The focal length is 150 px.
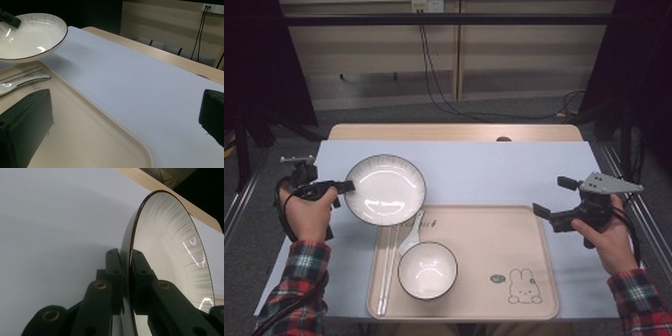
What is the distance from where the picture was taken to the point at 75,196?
0.22 m

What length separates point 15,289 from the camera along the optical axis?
139 millimetres

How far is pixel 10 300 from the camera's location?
134 millimetres

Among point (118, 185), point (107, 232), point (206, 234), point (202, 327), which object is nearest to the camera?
point (202, 327)

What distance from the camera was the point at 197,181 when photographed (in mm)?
1303

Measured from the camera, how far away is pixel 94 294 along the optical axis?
6.5 centimetres

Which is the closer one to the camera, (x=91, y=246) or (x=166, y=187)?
(x=91, y=246)

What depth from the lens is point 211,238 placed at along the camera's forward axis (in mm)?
484

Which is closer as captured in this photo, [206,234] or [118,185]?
[118,185]

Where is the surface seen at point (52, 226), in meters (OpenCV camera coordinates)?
(-0.073, -0.031, 0.182)

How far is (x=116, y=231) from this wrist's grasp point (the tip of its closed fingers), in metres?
0.14

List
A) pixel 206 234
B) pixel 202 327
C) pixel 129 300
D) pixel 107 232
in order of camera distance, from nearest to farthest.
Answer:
pixel 202 327, pixel 129 300, pixel 107 232, pixel 206 234

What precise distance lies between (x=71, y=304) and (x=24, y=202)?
12.8 cm

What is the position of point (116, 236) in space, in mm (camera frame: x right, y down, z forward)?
(7, -24, 240)

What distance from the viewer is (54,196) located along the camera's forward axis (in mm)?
199

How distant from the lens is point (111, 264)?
0.292 feet

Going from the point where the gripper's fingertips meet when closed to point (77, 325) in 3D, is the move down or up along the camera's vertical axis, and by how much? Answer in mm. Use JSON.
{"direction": "down", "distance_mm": 16}

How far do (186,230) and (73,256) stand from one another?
0.15 meters

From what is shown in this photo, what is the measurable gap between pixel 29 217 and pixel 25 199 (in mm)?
24

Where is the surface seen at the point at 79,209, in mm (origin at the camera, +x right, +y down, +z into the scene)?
(-47, -62, 217)

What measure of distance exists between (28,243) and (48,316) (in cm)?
12.7

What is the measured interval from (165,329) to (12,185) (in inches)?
8.14

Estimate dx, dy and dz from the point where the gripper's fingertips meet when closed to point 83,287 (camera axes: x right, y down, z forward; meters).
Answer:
(-0.041, 0.034, 0.065)

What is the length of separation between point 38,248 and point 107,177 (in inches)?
7.51

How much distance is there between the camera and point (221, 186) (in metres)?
1.26

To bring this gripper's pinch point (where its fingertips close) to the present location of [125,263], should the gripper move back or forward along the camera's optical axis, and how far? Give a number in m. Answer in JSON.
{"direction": "back", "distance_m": 0.022}
